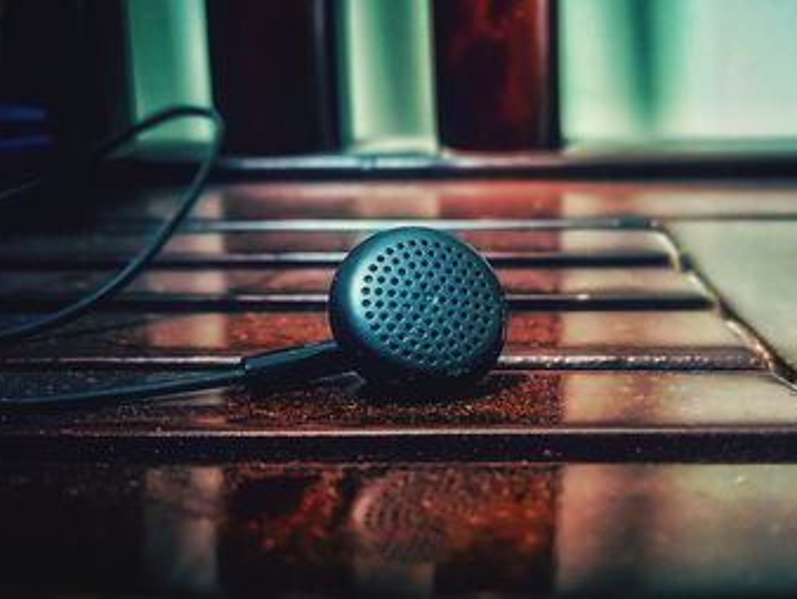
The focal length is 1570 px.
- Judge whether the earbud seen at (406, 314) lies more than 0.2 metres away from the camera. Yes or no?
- No.
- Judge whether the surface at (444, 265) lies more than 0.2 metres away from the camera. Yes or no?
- No.
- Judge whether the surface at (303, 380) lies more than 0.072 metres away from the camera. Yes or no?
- Yes.
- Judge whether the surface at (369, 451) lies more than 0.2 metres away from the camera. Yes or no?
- No.
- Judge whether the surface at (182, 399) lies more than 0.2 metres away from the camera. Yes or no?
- No.
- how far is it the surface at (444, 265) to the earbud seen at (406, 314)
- 0.6 centimetres.
